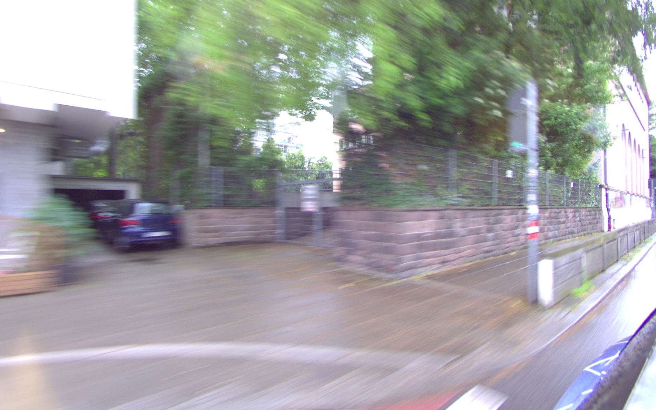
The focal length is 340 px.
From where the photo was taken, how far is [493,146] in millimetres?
10195

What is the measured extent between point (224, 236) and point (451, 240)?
697 cm

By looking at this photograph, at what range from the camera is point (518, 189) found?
10.8 metres

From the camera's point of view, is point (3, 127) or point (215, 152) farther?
point (215, 152)

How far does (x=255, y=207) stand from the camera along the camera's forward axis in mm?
11682

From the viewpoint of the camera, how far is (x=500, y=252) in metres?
9.62

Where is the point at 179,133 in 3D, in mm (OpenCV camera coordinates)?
(-5119, -2297, 12041)

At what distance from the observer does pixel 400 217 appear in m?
6.54

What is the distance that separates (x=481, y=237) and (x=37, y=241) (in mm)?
9274

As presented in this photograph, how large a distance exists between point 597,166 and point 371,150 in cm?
1665

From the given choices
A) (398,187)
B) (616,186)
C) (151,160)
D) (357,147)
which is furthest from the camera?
(616,186)

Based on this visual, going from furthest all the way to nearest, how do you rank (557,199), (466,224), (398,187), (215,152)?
(557,199), (215,152), (466,224), (398,187)

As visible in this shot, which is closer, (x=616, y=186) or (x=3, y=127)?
(x=3, y=127)

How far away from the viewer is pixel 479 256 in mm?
8809

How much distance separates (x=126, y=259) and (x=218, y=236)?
274 centimetres

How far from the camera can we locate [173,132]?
496 inches

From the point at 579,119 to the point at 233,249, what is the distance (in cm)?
1426

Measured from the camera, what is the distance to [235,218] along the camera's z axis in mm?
11234

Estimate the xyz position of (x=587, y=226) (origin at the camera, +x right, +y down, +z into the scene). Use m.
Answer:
(12.74, 1.18, 16.39)

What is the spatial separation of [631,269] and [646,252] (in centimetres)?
390

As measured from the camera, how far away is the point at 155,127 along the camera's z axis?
1343 centimetres

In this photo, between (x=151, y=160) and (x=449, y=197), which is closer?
(x=449, y=197)

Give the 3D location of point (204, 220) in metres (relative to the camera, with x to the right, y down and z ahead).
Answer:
(-3.71, 0.57, 10.61)
